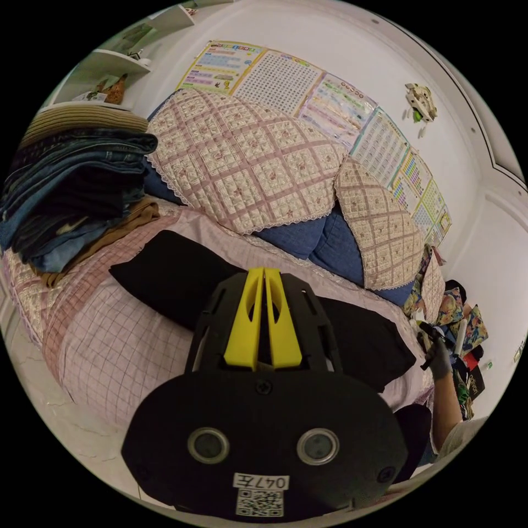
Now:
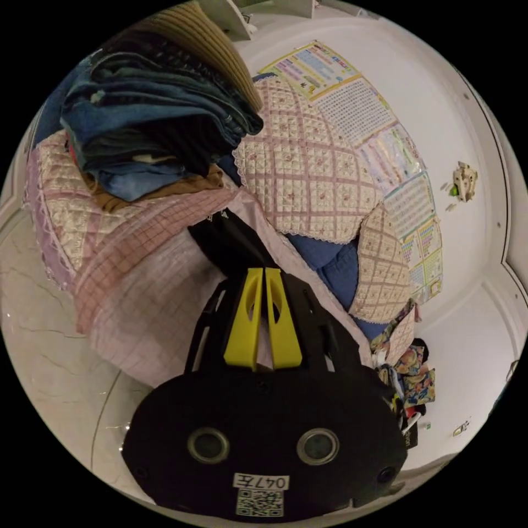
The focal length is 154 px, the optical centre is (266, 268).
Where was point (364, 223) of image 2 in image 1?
[337, 184]
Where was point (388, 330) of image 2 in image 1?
[417, 287]
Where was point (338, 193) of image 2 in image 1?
[290, 165]
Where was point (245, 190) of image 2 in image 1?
[187, 208]
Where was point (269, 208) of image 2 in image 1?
[221, 215]
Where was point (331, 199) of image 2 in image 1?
[285, 174]
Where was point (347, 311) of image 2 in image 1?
[363, 287]
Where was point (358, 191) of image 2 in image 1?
[312, 153]
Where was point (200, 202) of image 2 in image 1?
[129, 243]
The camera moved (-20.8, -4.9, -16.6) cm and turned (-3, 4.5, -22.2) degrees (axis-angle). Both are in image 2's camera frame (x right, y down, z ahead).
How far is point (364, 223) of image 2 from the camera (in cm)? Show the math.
Same point in image 1: (337, 184)
Lens distortion: too large to triangulate
Depth ≈ 119.4 cm
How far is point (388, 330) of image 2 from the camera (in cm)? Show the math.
Same point in image 1: (417, 287)
Lens distortion: too large to triangulate
Depth ≈ 185.4 cm
